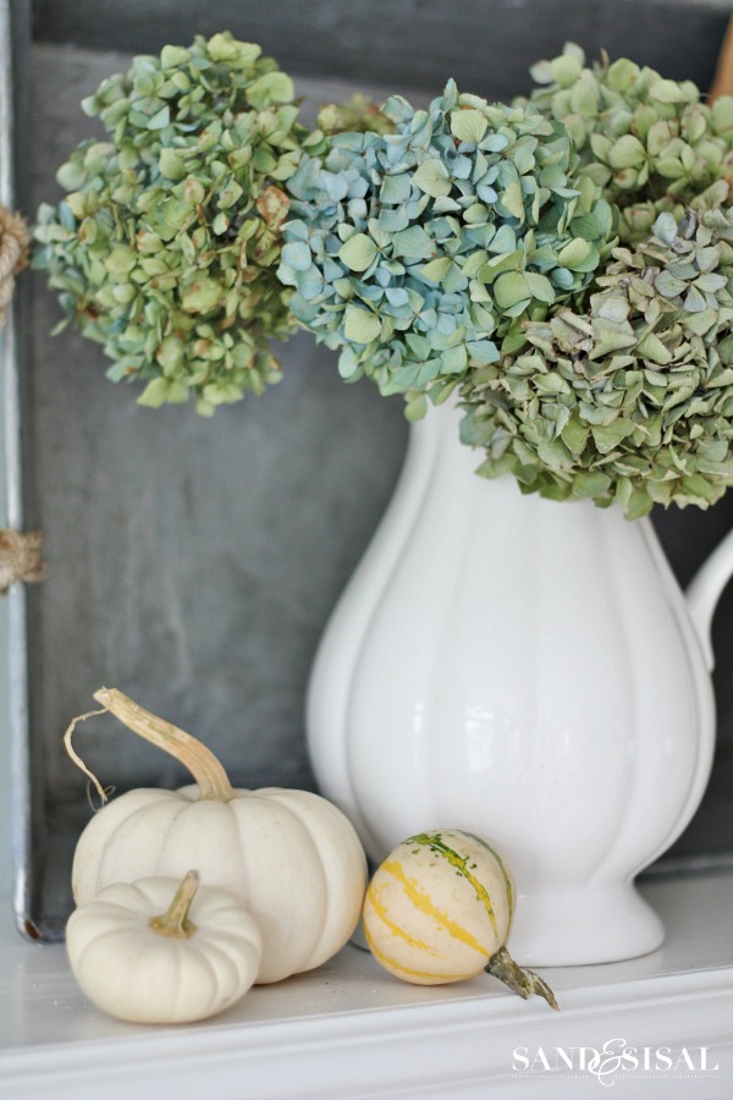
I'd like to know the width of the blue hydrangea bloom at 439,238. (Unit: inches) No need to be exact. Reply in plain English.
My estimate is 4 in.
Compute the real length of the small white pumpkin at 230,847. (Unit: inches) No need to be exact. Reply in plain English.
Estimated 5 in.
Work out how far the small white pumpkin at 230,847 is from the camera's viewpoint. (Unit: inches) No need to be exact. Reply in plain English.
That's 22 in.
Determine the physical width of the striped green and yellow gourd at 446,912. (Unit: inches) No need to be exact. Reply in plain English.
Somewhere near 2 in.
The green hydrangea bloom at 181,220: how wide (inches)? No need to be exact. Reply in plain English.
It's about 3 in across.
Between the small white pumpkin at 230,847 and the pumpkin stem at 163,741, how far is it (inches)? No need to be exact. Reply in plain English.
I get 2 in.
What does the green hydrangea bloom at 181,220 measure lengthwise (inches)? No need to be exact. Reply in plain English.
I make the green hydrangea bloom at 181,220 about 5 in.
